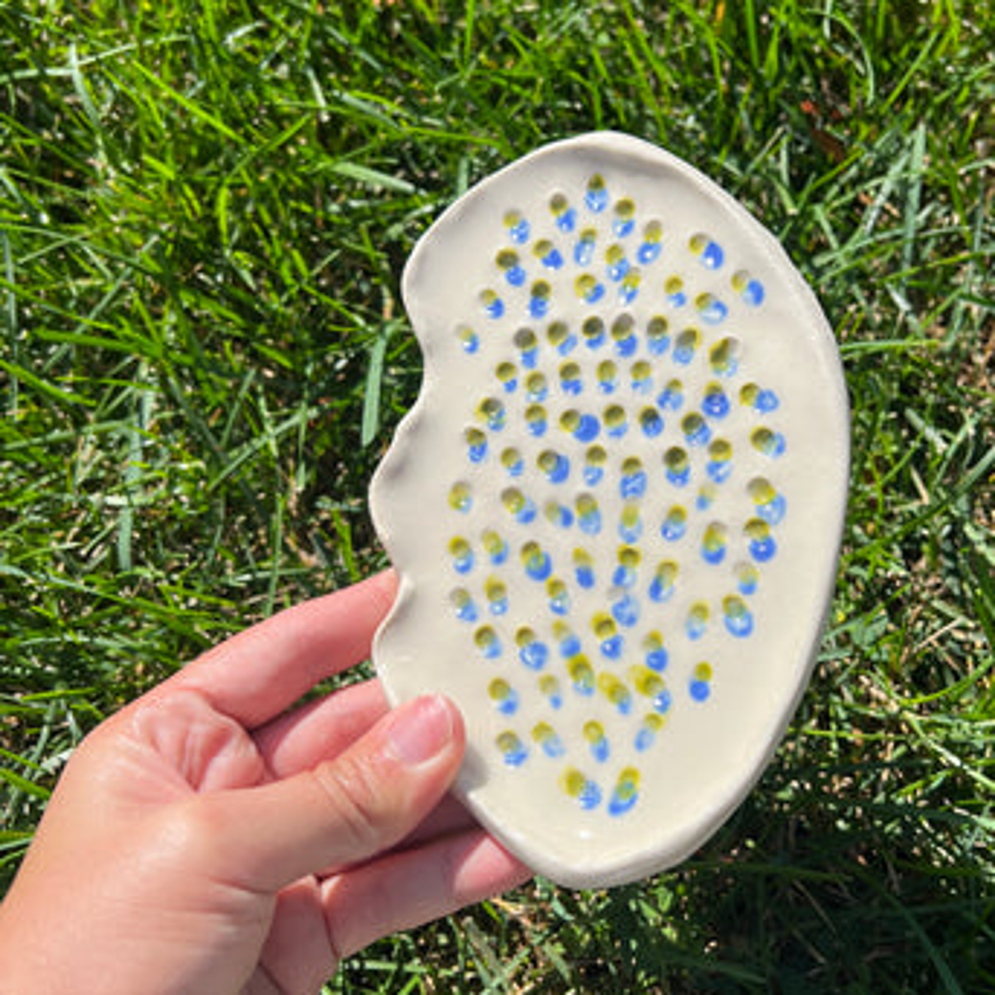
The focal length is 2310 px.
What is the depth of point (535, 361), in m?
0.523
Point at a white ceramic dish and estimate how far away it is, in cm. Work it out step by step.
Location: (610, 500)
Edge pixels: (610, 883), (616, 134)
Size in pixels = √((616 − 610)² + (883 − 134)²) = 749 px
True size ≈ 16.5 cm
Distance = focal length × true size ÷ size in pixels = 2310 × 16.5 ÷ 749 = 50.9 cm
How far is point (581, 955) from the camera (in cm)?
57.4
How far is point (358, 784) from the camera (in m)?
0.494
